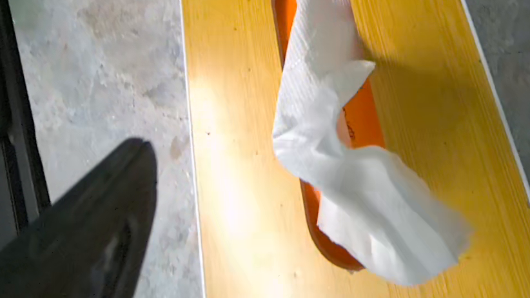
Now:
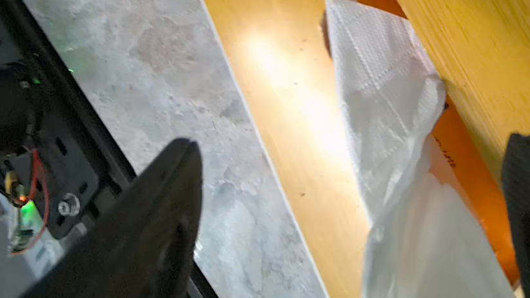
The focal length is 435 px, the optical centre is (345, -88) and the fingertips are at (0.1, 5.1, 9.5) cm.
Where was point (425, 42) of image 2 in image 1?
[359, 18]
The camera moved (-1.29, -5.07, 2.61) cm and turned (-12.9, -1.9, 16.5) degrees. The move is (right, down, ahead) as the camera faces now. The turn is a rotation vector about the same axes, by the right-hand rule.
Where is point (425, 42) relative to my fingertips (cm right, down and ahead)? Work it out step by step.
In image 1: (359, 18)
Lens distortion: small
Corrected for the turn = (359, 18) rotated by (12.9, 1.9, -16.5) degrees = (388, -91)
Disparity in y = -91 − 42 = -133 px
Pixels from centre = -91 − (-88) = -3 px
Depth = (focal length × move down − pixels from centre × move ahead) ÷ disparity = (435 × (-5.07) − (-3) × 2.61) ÷ (-133) = (-2205.45 − (-7.83)) ÷ (-133) = -2197.62 ÷ (-133) = 16.5 cm
Right of the camera ≈ 3.0 cm
Down from the camera ≈ 4.6 cm
From the fingertips = (right, down, depth) − fingertips = (3.0, 4.6, 16.5) − (0.1, 5.1, 9.5) = (2.9, -0.5, 7.0) cm
Between the fingers? no
